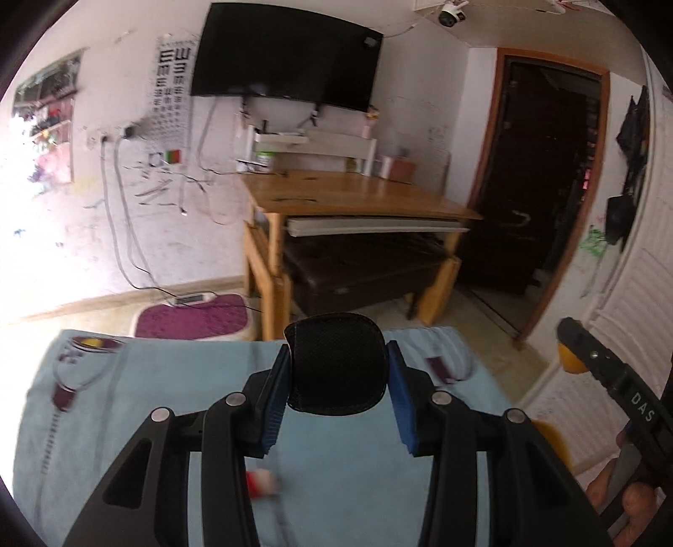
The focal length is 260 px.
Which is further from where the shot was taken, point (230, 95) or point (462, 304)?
point (462, 304)

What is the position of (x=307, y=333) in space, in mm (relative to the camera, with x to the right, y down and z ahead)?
(-14, 21, 115)

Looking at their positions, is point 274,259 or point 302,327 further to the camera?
point 274,259

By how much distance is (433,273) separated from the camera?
134.3cm

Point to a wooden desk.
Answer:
[349, 198]

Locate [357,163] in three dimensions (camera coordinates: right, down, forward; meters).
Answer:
(0.118, -0.756, 1.455)

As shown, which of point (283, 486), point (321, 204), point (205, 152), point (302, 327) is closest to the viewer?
point (302, 327)

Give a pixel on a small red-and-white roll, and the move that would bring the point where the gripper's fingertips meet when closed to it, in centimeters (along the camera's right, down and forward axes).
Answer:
[263,484], offset (-5.4, 10.9, 1.1)

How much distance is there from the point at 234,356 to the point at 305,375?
174mm

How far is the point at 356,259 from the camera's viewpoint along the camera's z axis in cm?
106.8

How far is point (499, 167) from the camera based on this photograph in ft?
4.889

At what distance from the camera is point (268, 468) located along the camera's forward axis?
0.532 feet

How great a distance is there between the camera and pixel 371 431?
0.206m

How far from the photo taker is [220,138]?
103.0cm

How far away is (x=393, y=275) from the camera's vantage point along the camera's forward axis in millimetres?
1142

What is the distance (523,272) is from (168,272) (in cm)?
269.7

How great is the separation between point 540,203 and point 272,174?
2.017 m

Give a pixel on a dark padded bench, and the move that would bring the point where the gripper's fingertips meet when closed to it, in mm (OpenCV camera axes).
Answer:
(362, 269), offset (97, -102, 894)

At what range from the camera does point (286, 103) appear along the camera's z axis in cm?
107.0

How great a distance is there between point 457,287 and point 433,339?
1.873 m

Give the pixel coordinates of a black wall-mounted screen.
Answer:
(286,55)
